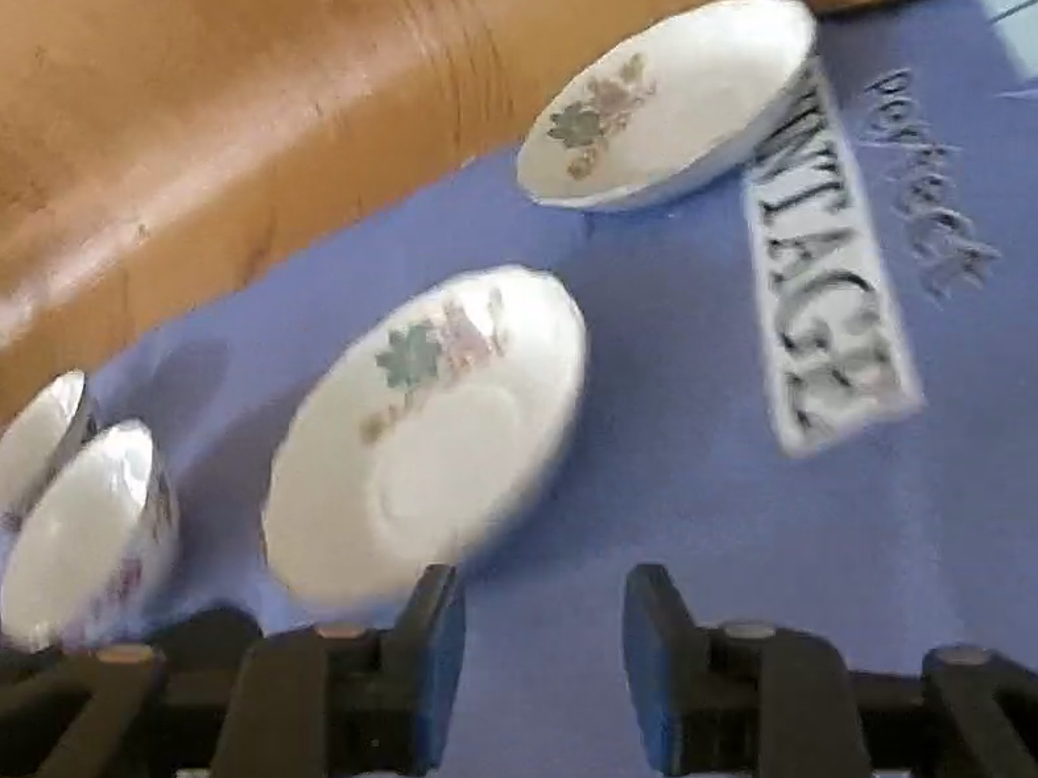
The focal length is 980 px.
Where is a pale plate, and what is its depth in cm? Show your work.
Location: (434, 434)
Opposite edges: (271, 563), (581, 317)
Size in the image = √((581 − 271)² + (563 − 317)²) = 396 px
Real size ≈ 11.6 cm
Distance = focal length × real size / size in the image = 980 × 11.6 / 396 = 28.7 cm
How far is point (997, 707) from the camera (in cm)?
7.5
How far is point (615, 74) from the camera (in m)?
0.378
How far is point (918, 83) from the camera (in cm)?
27.9
